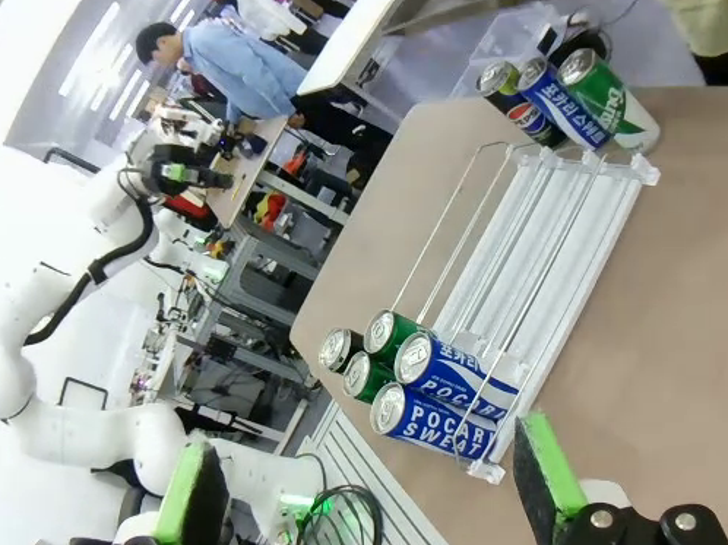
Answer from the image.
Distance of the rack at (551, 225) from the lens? Roughly 0.608 m from the viewpoint.
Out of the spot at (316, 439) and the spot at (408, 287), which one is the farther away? That would be the spot at (316, 439).
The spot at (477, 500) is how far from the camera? I'd say 0.526 m.
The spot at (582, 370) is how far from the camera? Approximately 0.492 m.
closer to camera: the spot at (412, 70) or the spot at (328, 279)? The spot at (328, 279) is the nearer one.
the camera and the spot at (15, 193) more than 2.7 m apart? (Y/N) Y
